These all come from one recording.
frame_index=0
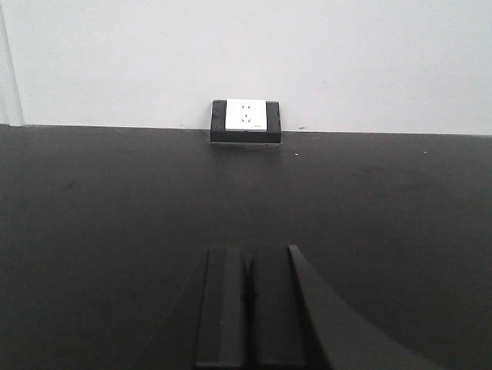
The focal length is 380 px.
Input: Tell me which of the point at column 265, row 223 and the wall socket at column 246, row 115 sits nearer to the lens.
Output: point at column 265, row 223
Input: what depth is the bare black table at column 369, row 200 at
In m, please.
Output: 0.561
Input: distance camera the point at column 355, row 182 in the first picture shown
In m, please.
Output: 0.621
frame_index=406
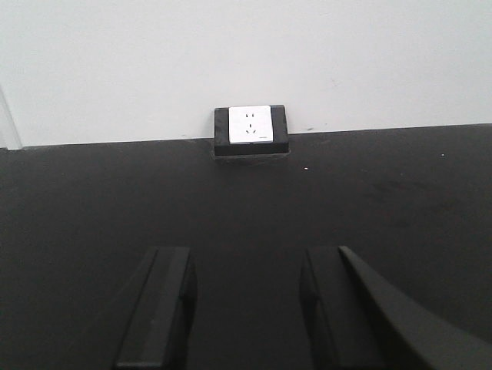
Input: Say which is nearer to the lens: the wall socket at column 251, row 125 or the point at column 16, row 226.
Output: point at column 16, row 226
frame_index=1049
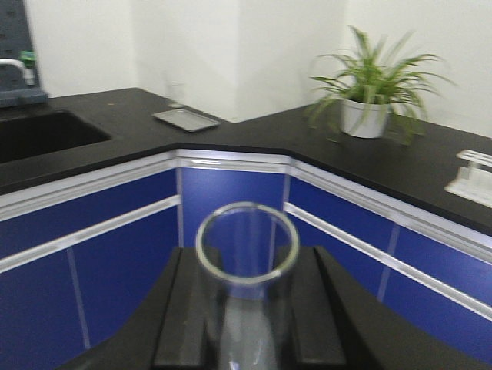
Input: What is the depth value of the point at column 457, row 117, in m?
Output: 1.521
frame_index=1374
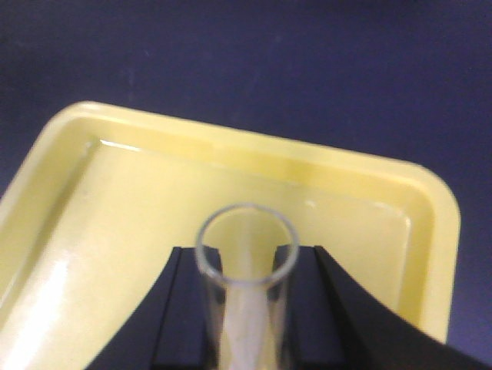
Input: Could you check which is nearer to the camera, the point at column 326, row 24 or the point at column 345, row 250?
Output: point at column 345, row 250
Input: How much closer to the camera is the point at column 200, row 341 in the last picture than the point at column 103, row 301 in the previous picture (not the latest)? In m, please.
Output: 1.183
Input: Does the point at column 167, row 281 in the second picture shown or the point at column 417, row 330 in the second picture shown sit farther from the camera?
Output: point at column 167, row 281 in the second picture shown
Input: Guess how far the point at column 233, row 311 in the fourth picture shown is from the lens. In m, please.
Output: 0.091
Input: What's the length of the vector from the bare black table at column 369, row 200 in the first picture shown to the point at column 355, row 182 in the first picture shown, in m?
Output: 0.065
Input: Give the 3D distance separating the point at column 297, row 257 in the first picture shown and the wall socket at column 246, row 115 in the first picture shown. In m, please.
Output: 0.707
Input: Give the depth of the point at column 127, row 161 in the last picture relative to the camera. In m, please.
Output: 0.346
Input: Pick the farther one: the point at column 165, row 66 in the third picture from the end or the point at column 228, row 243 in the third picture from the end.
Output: point at column 165, row 66 in the third picture from the end
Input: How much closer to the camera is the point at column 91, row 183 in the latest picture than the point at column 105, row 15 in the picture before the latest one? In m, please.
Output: 1.323
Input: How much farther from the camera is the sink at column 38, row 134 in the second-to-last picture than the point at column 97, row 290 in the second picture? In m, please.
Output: 0.961
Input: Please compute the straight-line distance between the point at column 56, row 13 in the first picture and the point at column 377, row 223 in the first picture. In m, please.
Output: 0.727
